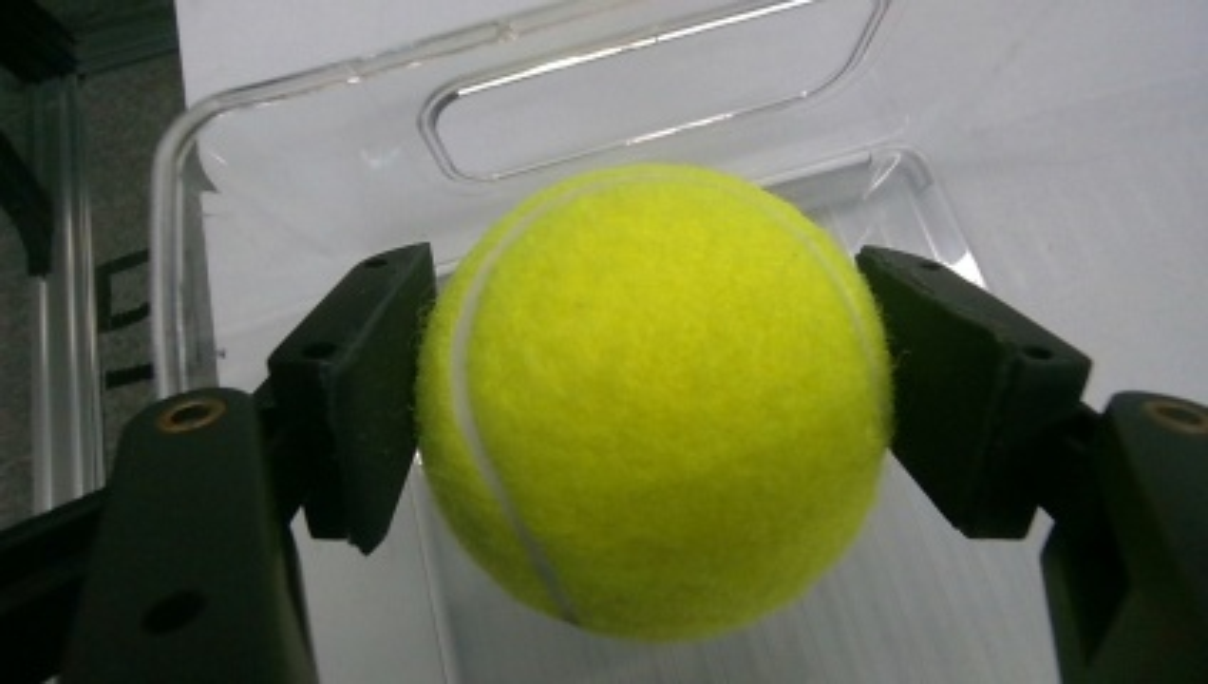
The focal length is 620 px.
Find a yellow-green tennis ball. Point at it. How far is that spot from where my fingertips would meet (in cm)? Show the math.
Where the fingertips would meet: pixel (631, 315), depth ≈ 10.8 cm
Yellow-green tennis ball: pixel (656, 360), depth ≈ 7.8 cm
Ahead = object depth - fingertip depth = 7.8 - 10.8 = -3.0 cm
Right of the fingertips ≈ 0.2 cm
Down from the fingertips ≈ 0.7 cm
Distance = sqrt(ahead^2 + right^2 + down^2) = sqrt((-3.0)^2 + 0.2^2 + 0.7^2) = 3.1 cm
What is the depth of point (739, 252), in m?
0.084
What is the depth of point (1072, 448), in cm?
7.4
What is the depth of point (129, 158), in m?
0.987
